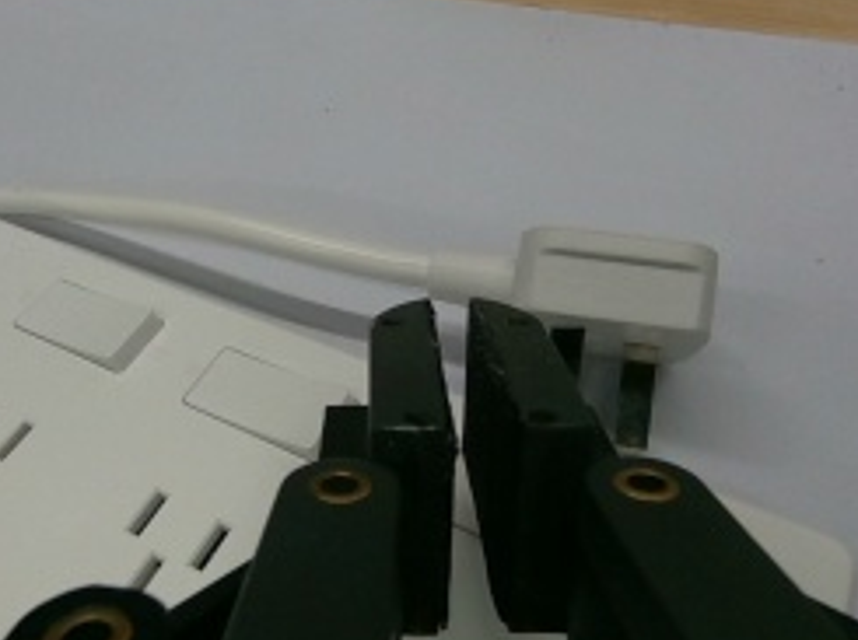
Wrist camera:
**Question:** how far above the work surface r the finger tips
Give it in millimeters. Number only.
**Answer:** 44

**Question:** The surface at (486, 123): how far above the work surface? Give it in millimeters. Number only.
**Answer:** 0

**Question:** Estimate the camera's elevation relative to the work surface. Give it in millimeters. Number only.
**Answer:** 135

